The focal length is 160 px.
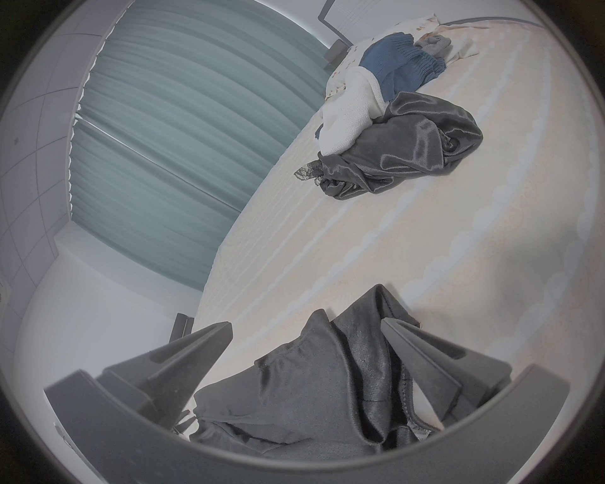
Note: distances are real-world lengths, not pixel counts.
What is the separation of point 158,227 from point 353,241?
2281mm

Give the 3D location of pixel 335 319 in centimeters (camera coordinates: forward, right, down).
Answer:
(15.8, 3.4, 8.0)

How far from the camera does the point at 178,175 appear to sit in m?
1.29

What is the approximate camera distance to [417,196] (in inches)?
5.76

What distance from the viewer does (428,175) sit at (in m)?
0.14

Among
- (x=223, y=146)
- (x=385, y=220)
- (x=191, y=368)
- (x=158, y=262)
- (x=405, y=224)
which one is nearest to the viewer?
(x=191, y=368)

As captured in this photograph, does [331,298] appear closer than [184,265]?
Yes

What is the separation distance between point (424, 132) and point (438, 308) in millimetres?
169

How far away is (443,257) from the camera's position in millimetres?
105

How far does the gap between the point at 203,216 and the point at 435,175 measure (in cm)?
191.1

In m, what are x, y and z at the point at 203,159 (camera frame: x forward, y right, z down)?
(1.261, -0.914, -0.758)

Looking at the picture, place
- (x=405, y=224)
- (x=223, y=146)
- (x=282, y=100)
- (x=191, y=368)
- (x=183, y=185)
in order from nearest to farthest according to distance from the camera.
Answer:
1. (x=191, y=368)
2. (x=405, y=224)
3. (x=282, y=100)
4. (x=223, y=146)
5. (x=183, y=185)

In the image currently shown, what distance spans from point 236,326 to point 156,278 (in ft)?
8.20

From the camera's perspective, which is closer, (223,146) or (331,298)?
(331,298)

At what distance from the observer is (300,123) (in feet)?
3.99

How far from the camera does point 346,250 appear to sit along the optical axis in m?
0.20

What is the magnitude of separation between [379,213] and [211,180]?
5.405 ft

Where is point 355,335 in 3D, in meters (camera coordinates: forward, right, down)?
(0.126, 0.046, 0.081)

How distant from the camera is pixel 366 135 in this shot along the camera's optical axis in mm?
194

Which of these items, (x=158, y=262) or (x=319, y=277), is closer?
(x=319, y=277)

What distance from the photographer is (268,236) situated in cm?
45.3

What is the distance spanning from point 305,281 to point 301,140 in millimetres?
791

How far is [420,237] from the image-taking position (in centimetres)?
12.9
